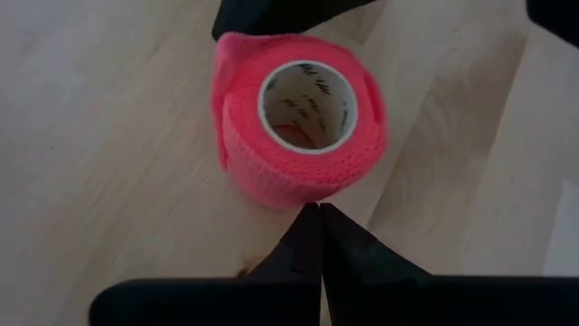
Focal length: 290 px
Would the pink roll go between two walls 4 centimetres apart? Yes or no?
no

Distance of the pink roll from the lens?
10.9 centimetres

